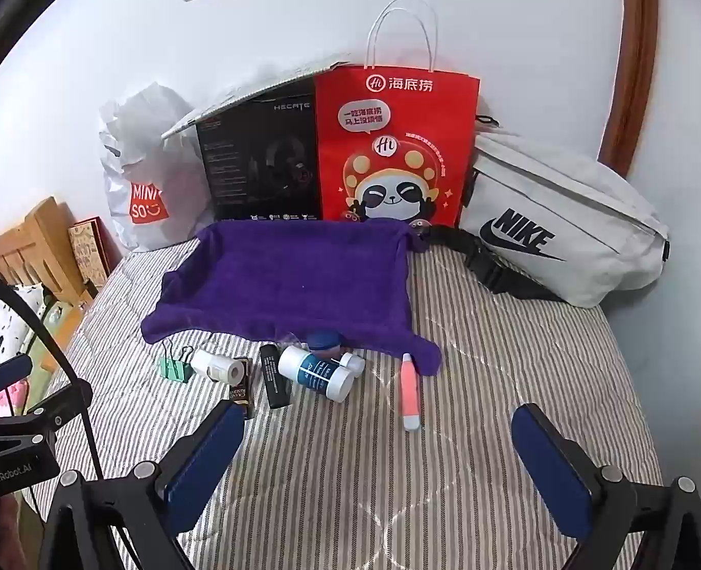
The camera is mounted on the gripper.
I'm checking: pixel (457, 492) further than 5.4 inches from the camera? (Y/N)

Y

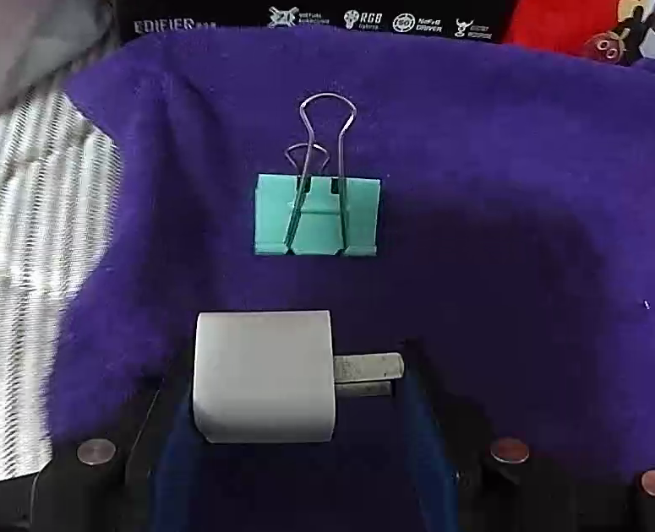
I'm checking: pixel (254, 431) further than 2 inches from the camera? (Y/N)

Y

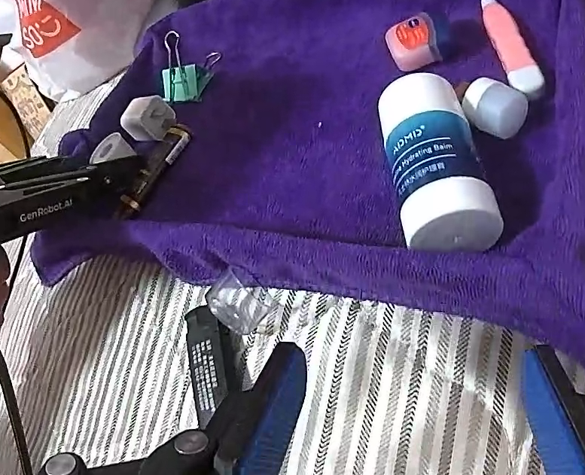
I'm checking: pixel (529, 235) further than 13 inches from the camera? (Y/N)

N

